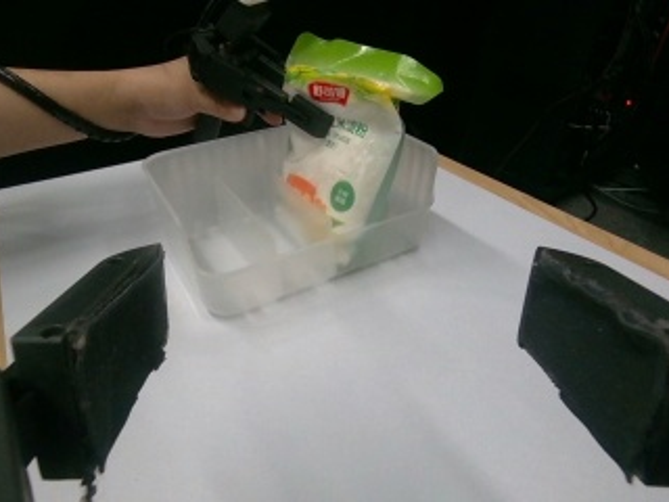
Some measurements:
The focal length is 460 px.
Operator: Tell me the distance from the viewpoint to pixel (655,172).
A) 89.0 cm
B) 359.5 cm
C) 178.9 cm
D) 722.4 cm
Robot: C)
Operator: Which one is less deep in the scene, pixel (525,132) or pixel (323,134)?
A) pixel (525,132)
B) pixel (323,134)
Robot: B)
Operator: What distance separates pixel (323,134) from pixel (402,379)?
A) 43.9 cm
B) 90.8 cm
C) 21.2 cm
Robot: C)
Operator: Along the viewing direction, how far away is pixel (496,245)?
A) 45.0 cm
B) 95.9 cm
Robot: A)
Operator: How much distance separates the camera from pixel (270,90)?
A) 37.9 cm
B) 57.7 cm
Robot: A)
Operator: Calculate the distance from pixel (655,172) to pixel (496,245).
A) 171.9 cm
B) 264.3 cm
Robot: A)
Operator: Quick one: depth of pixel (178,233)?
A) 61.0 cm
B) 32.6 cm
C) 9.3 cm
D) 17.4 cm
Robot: B)
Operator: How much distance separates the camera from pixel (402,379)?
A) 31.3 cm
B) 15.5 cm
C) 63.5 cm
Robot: A)
